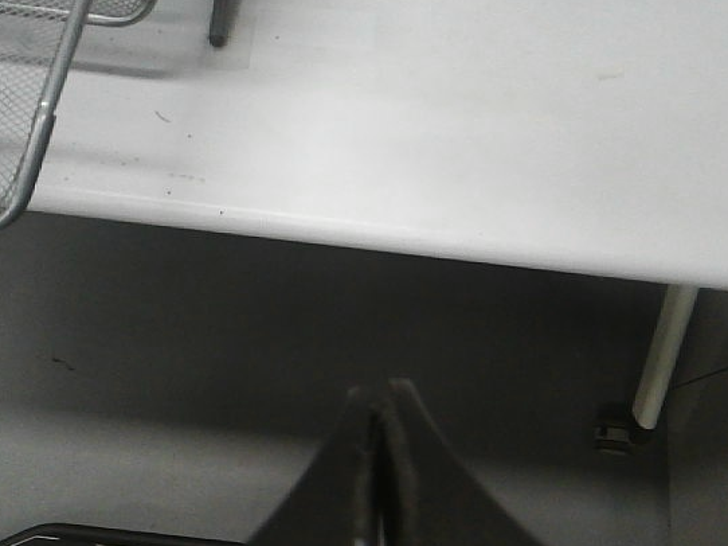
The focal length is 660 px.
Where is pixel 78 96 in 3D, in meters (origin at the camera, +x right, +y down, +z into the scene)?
(-0.170, -0.105, 0.396)

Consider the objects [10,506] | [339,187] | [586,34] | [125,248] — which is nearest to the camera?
[339,187]

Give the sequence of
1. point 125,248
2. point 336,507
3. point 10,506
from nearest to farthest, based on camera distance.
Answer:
point 336,507, point 10,506, point 125,248

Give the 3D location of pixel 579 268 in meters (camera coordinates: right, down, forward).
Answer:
(0.123, -0.003, 0.378)

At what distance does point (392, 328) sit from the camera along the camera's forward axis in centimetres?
111.8

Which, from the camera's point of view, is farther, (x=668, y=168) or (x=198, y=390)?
(x=198, y=390)

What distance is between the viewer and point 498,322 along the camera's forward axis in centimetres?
112.5

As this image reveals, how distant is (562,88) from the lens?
1.336 ft

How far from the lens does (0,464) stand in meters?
1.052

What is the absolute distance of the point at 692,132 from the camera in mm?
399

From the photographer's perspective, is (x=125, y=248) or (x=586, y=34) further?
(x=125, y=248)

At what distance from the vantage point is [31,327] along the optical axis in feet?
3.664

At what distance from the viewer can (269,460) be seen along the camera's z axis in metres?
1.060

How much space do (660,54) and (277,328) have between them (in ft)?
2.652

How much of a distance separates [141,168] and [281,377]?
75.1 centimetres

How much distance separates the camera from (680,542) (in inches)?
37.09

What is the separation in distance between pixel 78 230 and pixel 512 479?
83.6 cm

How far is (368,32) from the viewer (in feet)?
1.370

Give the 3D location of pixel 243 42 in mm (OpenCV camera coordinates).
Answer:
(-75, -144, 412)

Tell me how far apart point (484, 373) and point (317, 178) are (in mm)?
782

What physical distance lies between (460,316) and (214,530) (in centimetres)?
51.3

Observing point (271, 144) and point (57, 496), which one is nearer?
point (271, 144)

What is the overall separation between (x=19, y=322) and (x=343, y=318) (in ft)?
1.763
